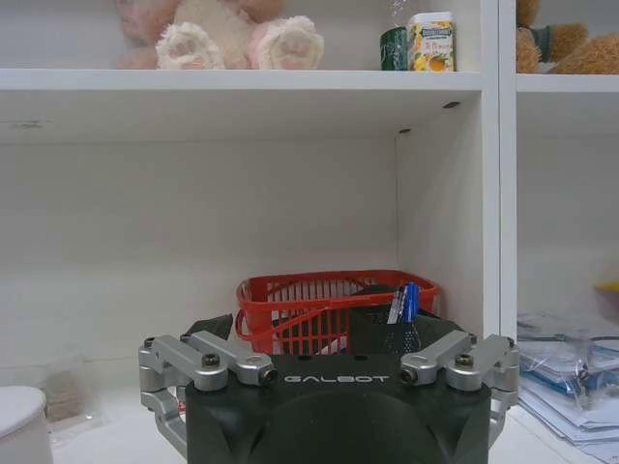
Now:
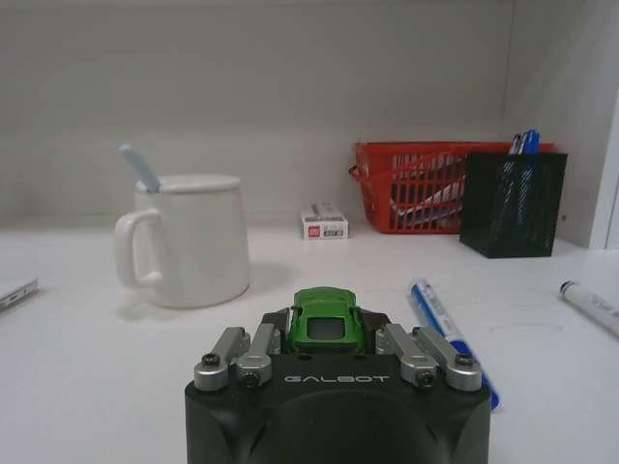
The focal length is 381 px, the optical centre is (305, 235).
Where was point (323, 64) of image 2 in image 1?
[211, 199]
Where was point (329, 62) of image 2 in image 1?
[218, 197]
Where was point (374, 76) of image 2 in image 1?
[266, 210]
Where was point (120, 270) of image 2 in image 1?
out of view
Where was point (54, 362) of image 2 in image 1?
out of view
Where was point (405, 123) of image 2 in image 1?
[302, 254]
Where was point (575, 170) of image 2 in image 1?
[461, 317]
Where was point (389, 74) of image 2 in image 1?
[281, 207]
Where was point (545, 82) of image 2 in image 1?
[427, 221]
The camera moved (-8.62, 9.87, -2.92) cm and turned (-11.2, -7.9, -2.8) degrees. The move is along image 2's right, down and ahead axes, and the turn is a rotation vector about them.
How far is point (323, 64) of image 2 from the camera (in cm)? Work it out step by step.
Same point in image 1: (211, 199)
Lens distortion: small
Without the rotation = (211, 199) rotated by (11.2, 7.9, 2.8) degrees = (267, 120)
Parallax in x = 267 - 323 = -56 px
Pixels from centre = 267 - 305 = -38 px
Depth = (focal length * move right - pixels from centre * move ahead) / parallax = (381 * (-8.62) - (-38) * (-2.92)) / (-56) = (-3284.22 - 110.96) / (-56) = -3395.18 / (-56) = 60.6 cm
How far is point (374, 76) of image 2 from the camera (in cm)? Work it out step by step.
Same point in image 1: (266, 210)
Lens distortion: small
Without the rotation = (266, 210) rotated by (11.2, 7.9, 2.8) degrees = (322, 133)
Parallax in y = 133 - 76 = 57 px
Pixels from centre = 133 - 235 = -102 px
Depth = (focal length * move down - pixels from centre * move ahead) / parallax = (381 * 9.87 - (-102) * (-2.92)) / 57 = (3760.47 - 297.84) / 57 = 3462.63 / 57 = 60.7 cm
